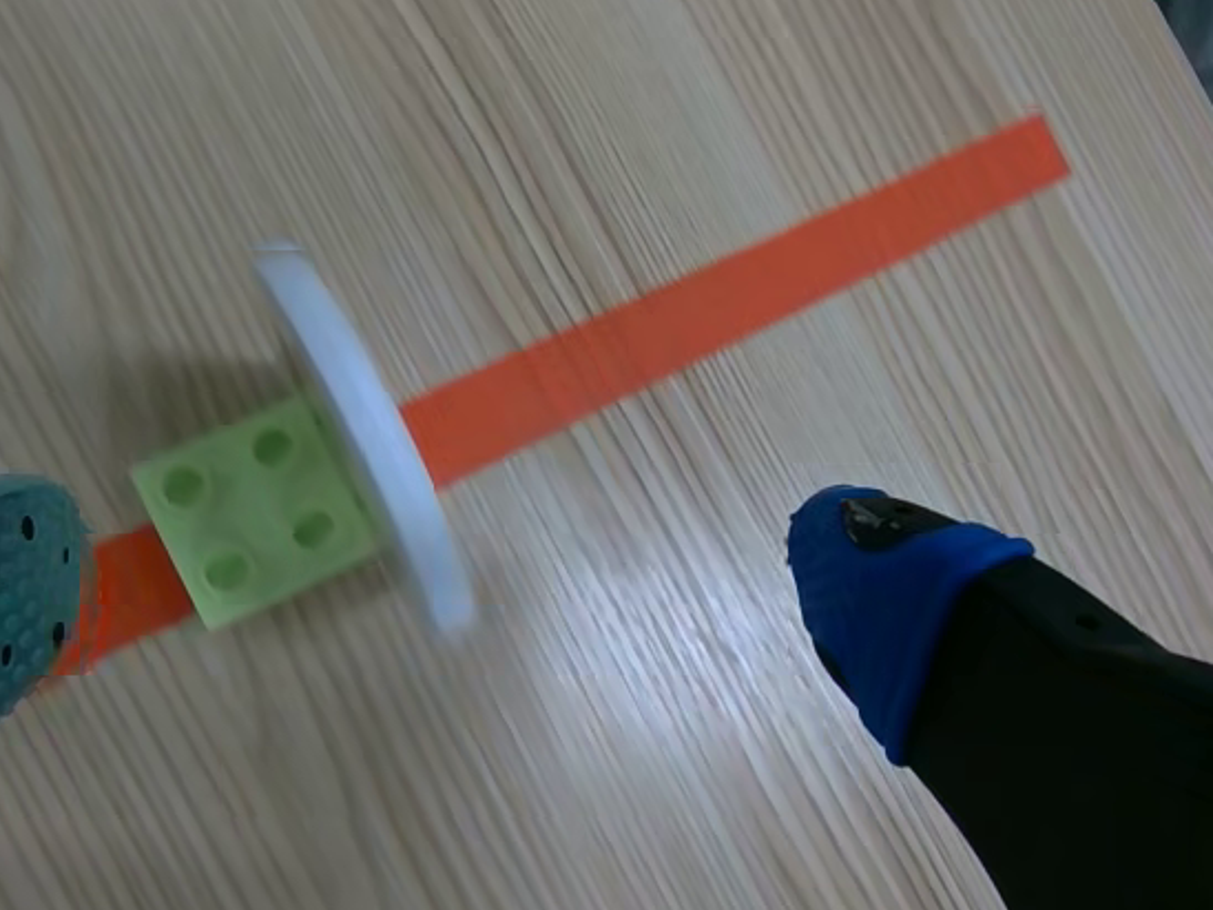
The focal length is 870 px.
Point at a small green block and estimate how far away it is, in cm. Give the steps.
Pixel: (255, 514)
Edge pixels: (220, 427), (296, 595)
Size in the image = √((296 - 220)² + (595 - 427)²) = 184 px
Real size ≈ 3.3 cm
Depth = focal length × real size / size in the image = 870 × 3.3 / 184 = 15.6 cm
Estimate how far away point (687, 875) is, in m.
0.183
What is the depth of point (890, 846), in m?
0.195
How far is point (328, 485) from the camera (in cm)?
15.7
